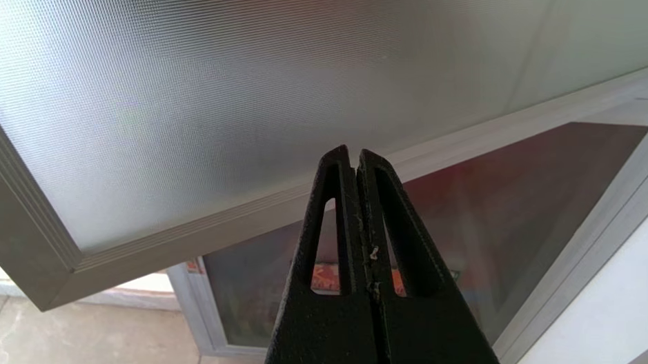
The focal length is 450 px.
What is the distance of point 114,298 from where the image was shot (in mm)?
1252

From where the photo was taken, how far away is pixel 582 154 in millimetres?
510

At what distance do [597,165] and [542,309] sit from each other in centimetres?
34.8

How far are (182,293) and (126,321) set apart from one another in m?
0.554

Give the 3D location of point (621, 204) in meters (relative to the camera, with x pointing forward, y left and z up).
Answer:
(0.560, -0.370, -0.028)

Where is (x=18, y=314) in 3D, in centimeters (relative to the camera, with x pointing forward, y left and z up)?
(123.9, 86.4, -37.5)

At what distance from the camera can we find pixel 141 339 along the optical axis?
1218mm

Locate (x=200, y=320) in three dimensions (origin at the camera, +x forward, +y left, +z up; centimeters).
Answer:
(90.4, 25.2, -28.0)

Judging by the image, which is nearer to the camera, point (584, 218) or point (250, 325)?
point (584, 218)

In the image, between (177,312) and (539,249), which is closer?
(539,249)

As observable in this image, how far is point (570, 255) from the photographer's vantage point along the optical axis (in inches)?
25.53

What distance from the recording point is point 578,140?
495 millimetres

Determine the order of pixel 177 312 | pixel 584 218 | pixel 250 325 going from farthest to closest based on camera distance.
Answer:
pixel 177 312 → pixel 250 325 → pixel 584 218

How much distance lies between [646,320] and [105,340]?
48.09 inches

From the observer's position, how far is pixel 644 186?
53.5 centimetres

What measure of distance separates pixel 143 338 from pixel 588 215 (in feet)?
3.694

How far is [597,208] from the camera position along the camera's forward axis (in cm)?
57.2

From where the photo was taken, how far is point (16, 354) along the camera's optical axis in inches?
46.04

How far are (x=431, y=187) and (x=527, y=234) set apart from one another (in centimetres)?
17.0

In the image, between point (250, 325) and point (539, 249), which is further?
point (250, 325)

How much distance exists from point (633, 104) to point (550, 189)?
141mm

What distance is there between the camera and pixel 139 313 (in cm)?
127.4

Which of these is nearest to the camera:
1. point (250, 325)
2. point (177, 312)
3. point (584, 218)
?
point (584, 218)
